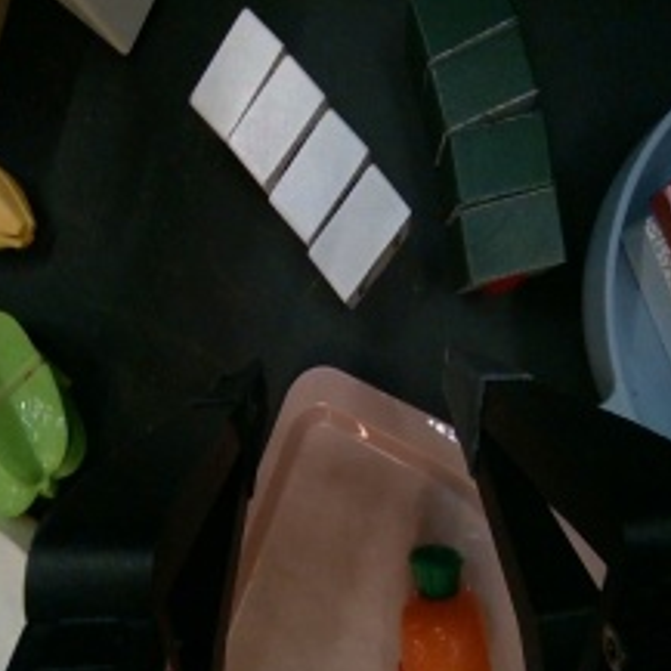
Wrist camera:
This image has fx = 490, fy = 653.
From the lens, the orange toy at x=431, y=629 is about 18.4 cm away.
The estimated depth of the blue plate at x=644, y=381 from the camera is 19.7 cm.
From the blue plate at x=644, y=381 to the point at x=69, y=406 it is 24.4 cm.
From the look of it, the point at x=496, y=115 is 17.8 cm from the camera.
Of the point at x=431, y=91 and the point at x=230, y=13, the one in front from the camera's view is the point at x=431, y=91.
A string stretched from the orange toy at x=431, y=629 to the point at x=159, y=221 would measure 17.8 cm.
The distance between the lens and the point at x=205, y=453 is 9.3 cm.
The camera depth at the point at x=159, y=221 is 22.9 cm.
